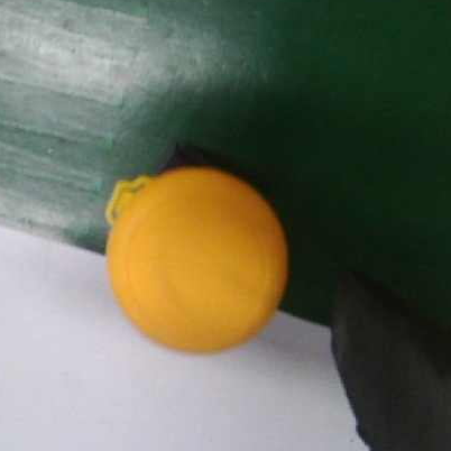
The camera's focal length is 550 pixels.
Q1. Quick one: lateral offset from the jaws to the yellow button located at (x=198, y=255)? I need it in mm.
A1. 10 mm right

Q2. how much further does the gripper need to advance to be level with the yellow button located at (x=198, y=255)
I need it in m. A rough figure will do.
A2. ~0.03 m

